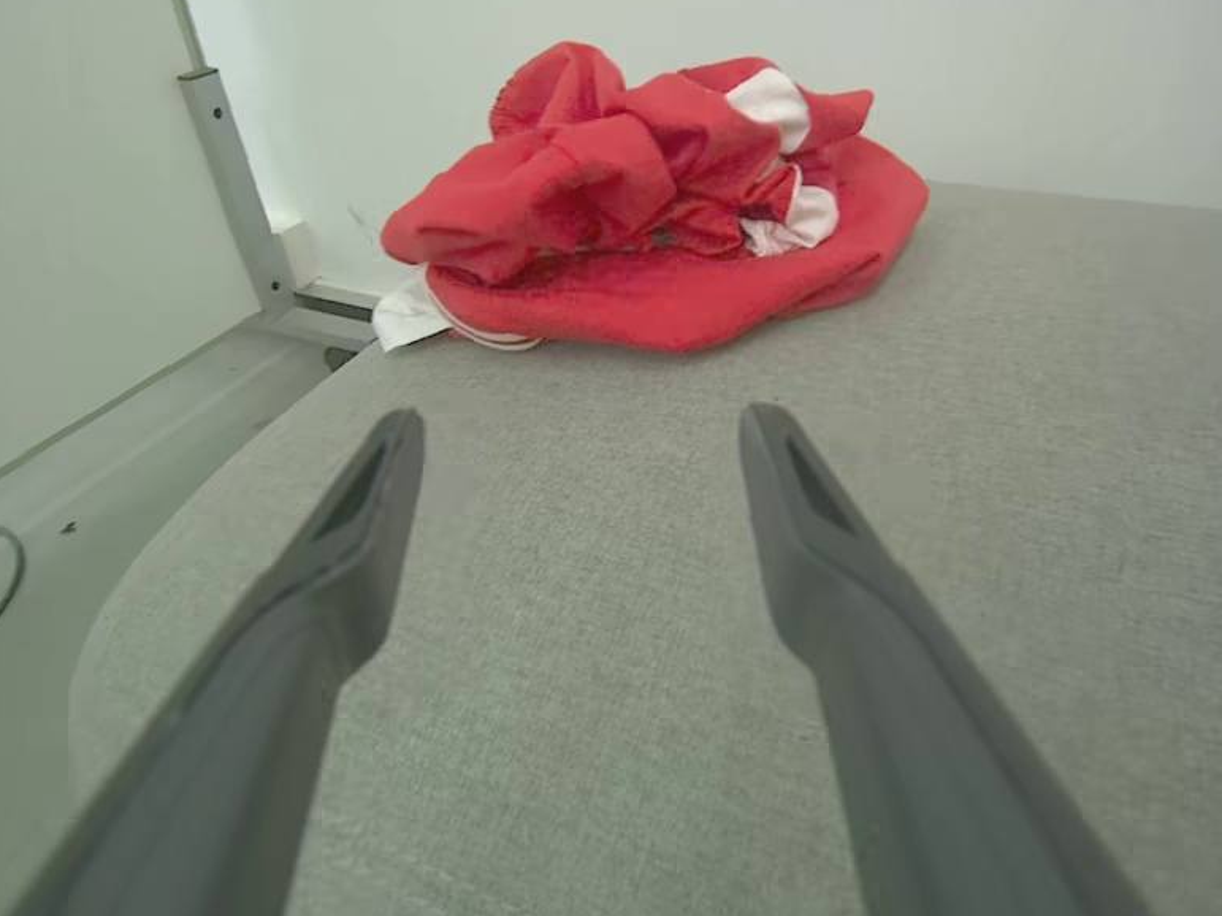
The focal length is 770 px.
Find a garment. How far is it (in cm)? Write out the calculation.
Position in the image: (671, 211)
Endpoints: (649, 347), (653, 79)
Size in pixels = sqrt((653 - 649)^2 + (347 - 79)^2) = 268 px
Real size ≈ 10.9 cm
Depth = focal length * real size / size in pixels = 770 * 10.9 / 268 = 31.3 cm
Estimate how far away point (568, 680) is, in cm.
23.0
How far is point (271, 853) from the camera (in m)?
0.064
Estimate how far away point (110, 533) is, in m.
0.844
